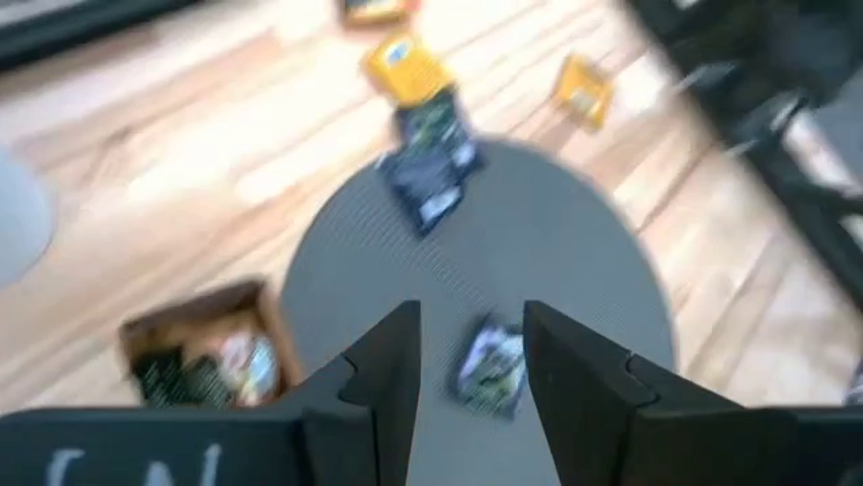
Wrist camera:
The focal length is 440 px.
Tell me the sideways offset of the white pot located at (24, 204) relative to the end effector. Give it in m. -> Left 0.236 m
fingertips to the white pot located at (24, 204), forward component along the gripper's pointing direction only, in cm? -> 13.4 cm
